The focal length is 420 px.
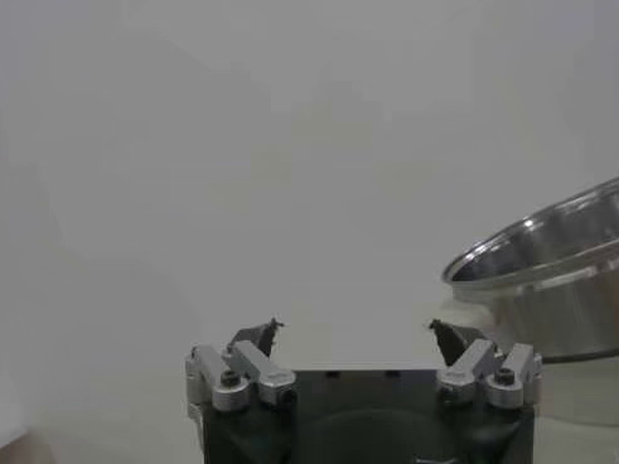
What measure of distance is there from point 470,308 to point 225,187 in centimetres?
43.2

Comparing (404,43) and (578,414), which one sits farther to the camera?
(404,43)

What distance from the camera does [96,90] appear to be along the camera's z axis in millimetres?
640

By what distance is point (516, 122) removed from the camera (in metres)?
0.644

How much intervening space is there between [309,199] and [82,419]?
0.492 metres

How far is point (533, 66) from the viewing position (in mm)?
632

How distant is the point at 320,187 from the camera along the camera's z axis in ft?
2.154

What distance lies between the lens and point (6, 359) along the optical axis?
0.650 m

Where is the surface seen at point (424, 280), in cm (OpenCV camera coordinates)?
(18.6, 7.8, 66.2)

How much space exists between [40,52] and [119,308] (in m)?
0.398

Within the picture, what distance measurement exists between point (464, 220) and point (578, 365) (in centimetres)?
39.9

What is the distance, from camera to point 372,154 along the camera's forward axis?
2.154ft

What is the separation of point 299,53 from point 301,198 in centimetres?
22.8

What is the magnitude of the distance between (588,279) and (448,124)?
1.457 ft

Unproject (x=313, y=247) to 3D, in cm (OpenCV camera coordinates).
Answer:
(0.7, 2.5, 65.9)

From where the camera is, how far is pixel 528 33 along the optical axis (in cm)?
62.8

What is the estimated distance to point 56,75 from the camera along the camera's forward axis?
0.636 meters

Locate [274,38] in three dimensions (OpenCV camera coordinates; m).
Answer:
(-0.054, -0.303, 0.654)

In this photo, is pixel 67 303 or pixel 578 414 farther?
pixel 67 303

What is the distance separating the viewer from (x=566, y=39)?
2.056 feet
